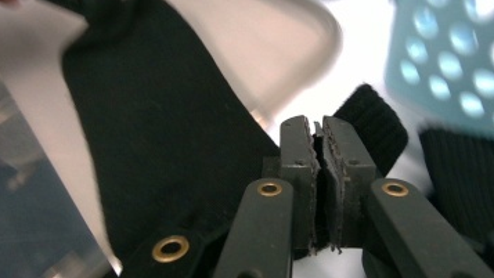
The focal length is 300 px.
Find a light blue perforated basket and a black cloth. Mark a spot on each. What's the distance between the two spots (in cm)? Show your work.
Light blue perforated basket: at (485, 62), depth: about 10.9 cm
Black cloth: at (179, 141), depth: about 15.2 cm
Offset across the image: about 13.1 cm
Depth offset = 15.2 - 10.9 = 4.3 cm
Total distance = sqrt(offset across the image^2 + depth offset^2) = sqrt(13.1^2 + 4.3^2) = 13.8 cm
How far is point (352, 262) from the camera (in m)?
0.122
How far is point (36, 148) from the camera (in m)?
0.169
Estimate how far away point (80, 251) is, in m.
0.136
